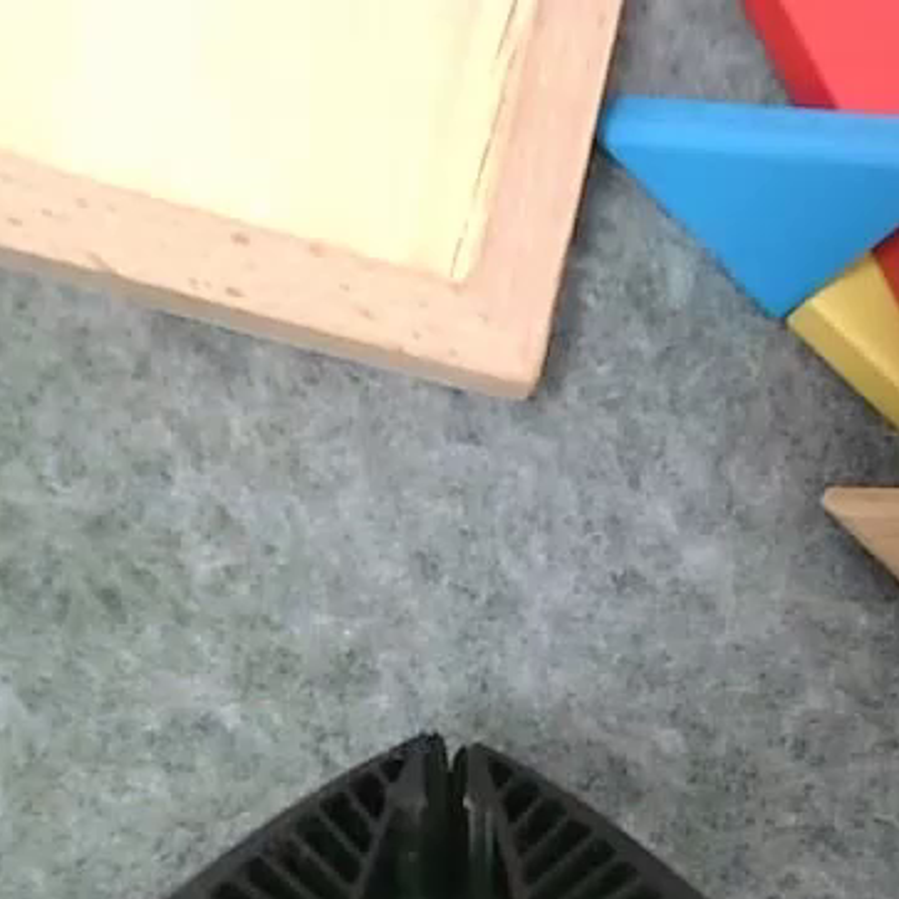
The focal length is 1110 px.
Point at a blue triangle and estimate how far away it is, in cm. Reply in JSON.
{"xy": [791, 191], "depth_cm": 12.9}
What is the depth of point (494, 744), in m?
0.137
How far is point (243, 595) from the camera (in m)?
0.132
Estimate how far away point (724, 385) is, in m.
0.145
